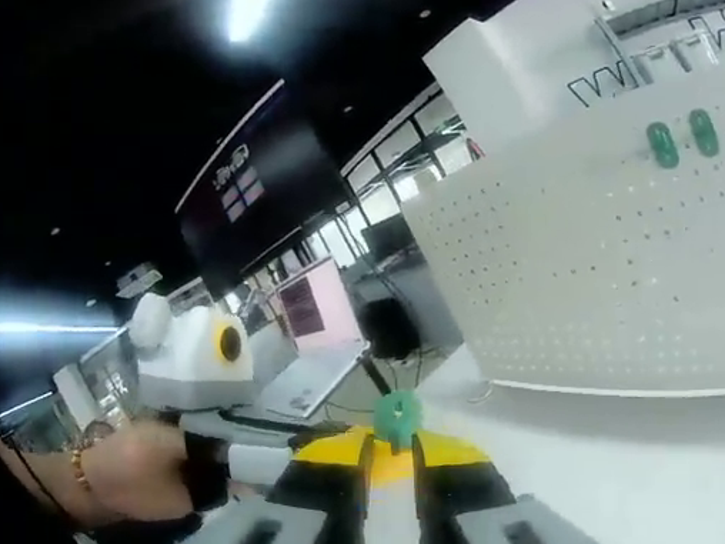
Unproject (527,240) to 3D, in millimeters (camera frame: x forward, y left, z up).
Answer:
(332, -201, 41)

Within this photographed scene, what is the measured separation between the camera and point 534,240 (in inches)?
12.74

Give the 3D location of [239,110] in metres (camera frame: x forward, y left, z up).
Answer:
(2.480, 1.229, 1.583)

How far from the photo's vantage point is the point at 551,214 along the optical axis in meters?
0.289

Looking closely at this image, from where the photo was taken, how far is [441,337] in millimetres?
2533

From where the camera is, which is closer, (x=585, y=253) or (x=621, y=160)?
(x=621, y=160)

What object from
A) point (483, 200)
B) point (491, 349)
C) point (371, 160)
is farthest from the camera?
point (371, 160)

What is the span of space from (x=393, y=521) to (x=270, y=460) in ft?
1.090

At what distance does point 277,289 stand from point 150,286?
542.4 centimetres

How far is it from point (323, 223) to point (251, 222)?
0.211 metres

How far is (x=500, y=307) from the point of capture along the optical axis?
0.414 metres

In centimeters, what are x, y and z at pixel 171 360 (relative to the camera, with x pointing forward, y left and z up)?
(14.7, 11.4, -5.0)

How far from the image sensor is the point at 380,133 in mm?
4437

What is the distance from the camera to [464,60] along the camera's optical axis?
2.201 m

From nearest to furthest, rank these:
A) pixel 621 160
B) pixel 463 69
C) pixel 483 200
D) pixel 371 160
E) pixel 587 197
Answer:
1. pixel 621 160
2. pixel 587 197
3. pixel 483 200
4. pixel 463 69
5. pixel 371 160

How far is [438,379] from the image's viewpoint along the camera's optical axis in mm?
633

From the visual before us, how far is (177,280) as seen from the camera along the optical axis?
5432 mm

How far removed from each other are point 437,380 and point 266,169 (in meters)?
0.624

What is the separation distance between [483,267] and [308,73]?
9.235 ft

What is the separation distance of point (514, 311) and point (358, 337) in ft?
1.404

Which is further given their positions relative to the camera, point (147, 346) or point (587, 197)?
point (587, 197)

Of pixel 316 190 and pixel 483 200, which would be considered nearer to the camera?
pixel 483 200

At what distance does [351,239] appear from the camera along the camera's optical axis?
20.244 ft
